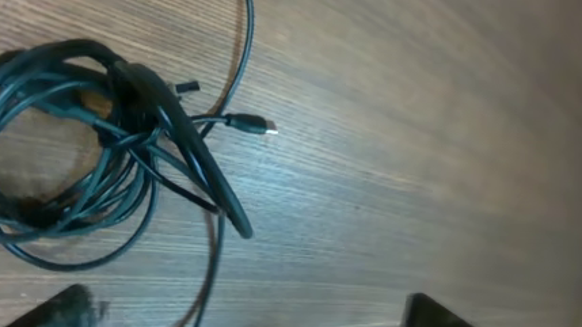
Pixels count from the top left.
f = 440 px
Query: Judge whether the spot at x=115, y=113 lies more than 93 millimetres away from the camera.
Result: Yes
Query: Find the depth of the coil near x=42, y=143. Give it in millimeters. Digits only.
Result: 190
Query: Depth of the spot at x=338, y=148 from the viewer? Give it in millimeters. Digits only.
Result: 314
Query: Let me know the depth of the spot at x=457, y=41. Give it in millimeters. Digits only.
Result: 377
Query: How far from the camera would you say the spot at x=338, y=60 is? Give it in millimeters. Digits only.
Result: 295
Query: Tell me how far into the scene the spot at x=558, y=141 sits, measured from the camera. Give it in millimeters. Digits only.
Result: 552
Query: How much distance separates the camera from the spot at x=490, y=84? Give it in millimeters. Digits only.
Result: 425
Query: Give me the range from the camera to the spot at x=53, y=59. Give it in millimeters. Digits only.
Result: 139
